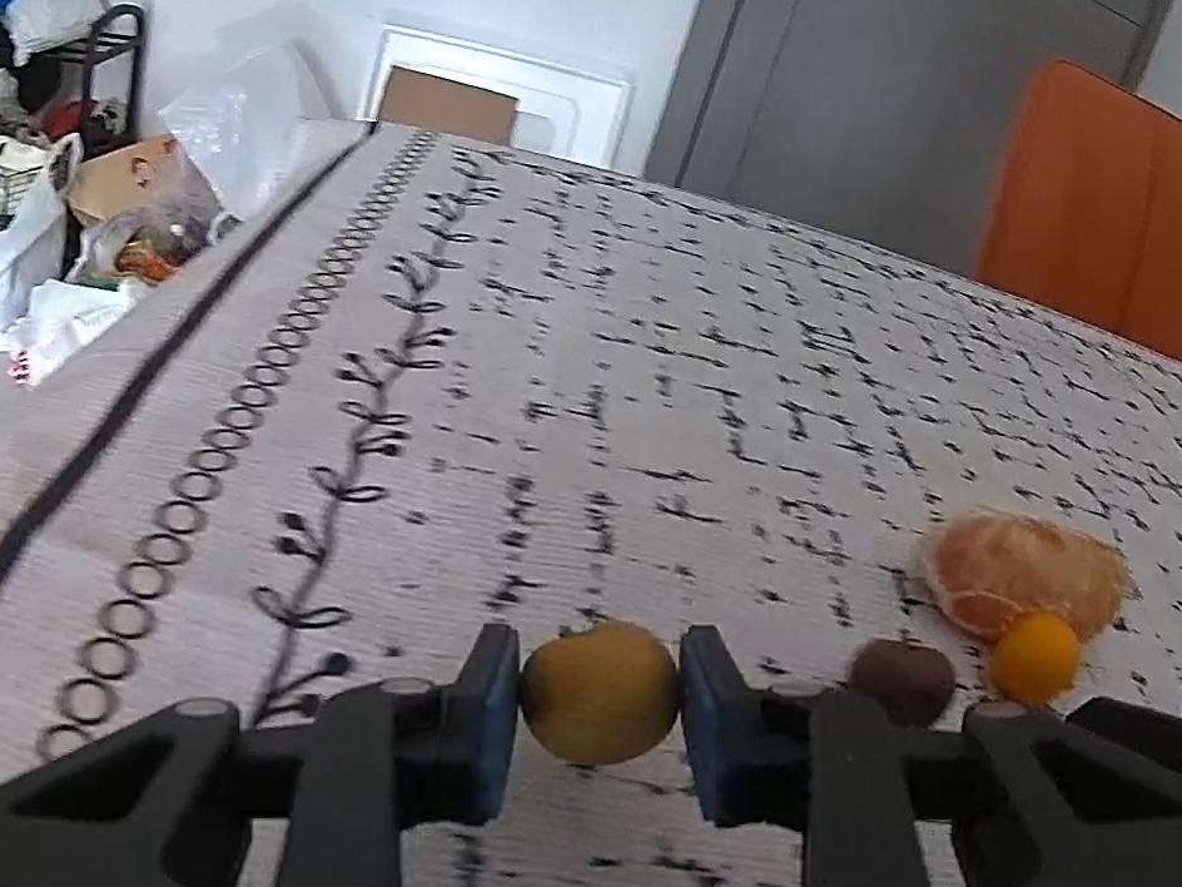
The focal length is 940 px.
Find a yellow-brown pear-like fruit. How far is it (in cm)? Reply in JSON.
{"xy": [596, 692], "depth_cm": 13.2}
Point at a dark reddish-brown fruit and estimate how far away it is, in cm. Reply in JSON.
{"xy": [903, 677], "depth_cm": 19.9}
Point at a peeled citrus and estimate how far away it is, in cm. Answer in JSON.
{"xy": [1026, 573], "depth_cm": 23.5}
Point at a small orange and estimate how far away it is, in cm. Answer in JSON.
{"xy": [1036, 658], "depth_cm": 21.9}
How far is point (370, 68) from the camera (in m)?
1.594
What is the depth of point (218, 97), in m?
1.413
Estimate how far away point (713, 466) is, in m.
0.273
